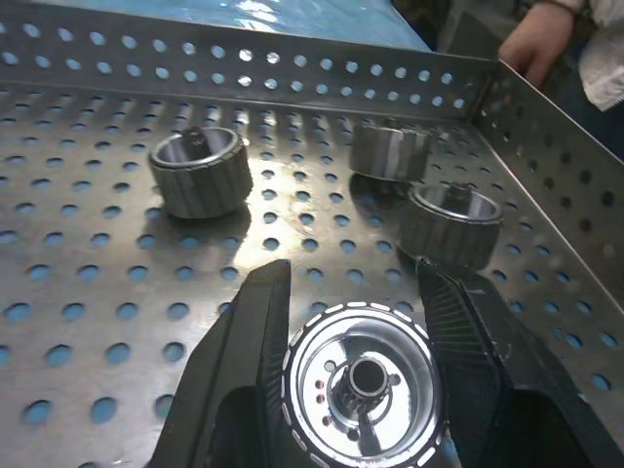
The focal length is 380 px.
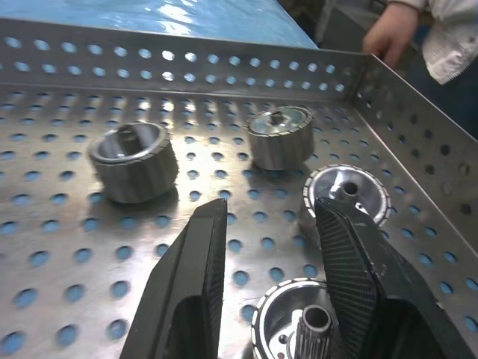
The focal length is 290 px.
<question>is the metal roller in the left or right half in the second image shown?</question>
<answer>left</answer>
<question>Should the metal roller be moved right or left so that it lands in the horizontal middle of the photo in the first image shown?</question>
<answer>right</answer>
